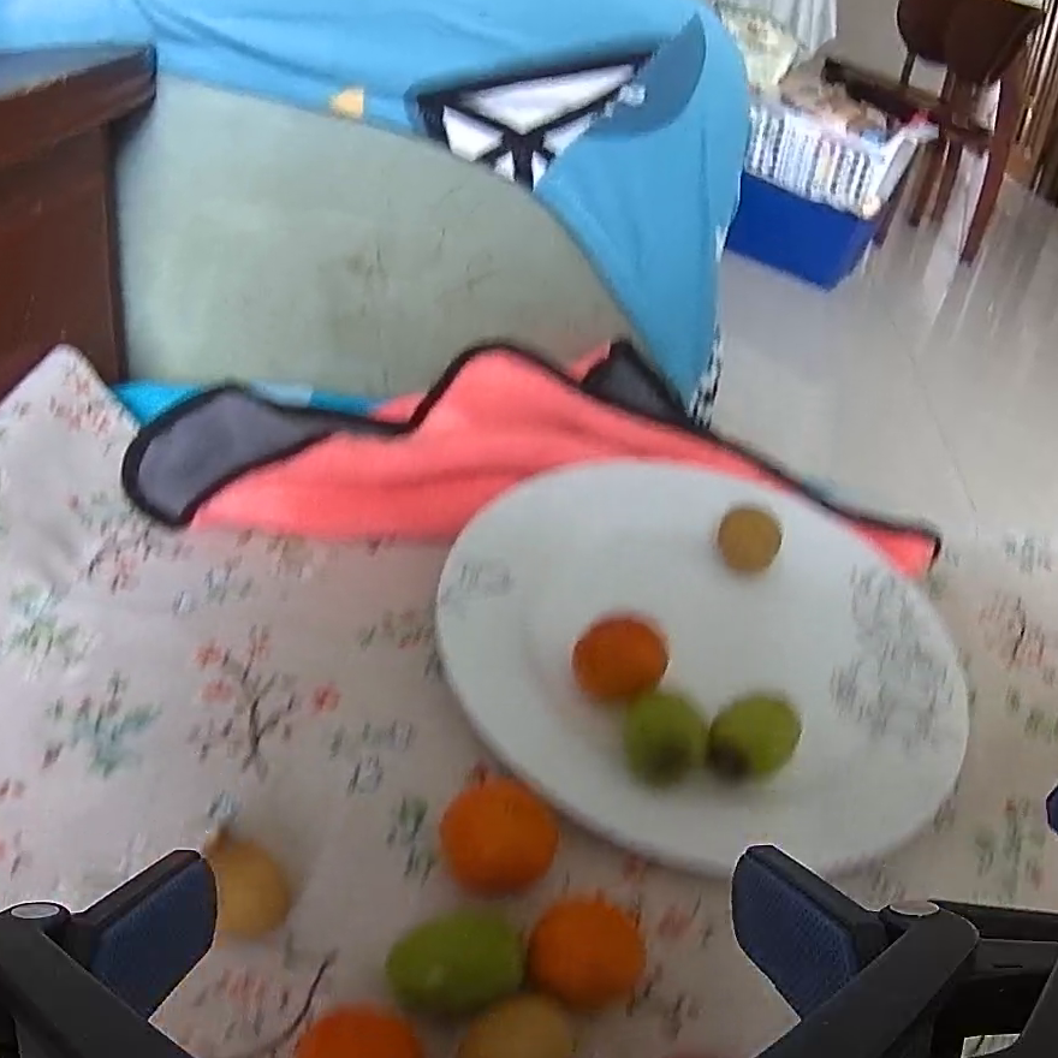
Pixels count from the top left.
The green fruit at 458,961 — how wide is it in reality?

0.034 m

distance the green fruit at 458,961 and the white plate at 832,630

0.216 m

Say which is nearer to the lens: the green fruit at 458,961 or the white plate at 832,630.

the green fruit

